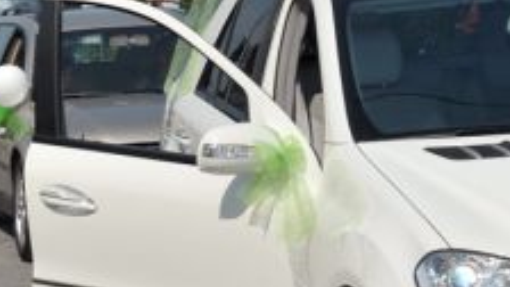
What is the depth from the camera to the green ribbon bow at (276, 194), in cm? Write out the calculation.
Opposite edges: (290, 133), (290, 245)
True size across the line of sight ≈ 34.7 cm
Apparent size = 245 - 133 = 112 px
Focal length ≈ 2300 px
Depth = focal length * true size / apparent size = 2300 * 34.7 / 112 = 712.6 cm
